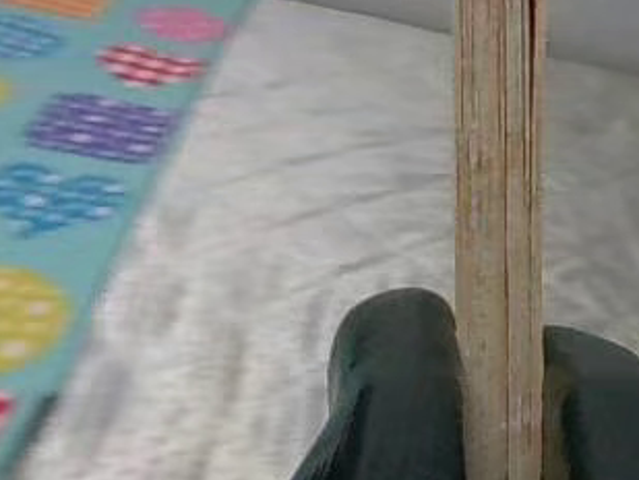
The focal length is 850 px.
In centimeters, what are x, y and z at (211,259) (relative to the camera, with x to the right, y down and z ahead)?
(-9.2, 1.8, 76.3)

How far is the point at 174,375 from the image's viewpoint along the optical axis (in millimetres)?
633

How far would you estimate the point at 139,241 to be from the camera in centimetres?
77.3

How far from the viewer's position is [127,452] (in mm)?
565

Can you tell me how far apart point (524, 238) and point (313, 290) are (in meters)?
0.66

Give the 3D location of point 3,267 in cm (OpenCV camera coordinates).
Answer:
(-25.1, 2.4, 71.5)

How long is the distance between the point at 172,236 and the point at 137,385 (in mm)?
200

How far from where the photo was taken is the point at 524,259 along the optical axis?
8.5 cm

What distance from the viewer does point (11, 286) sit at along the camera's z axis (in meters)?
0.69

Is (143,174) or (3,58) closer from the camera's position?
(143,174)

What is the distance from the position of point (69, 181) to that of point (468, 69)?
0.79m

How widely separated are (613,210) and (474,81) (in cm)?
93.1

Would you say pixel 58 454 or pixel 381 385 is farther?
pixel 58 454

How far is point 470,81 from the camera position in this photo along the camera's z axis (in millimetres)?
95

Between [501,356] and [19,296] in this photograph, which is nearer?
[501,356]

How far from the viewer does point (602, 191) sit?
1.00 meters

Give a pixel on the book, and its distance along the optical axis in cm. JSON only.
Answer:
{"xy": [499, 267], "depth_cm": 8.6}

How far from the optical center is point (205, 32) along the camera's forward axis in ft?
3.98
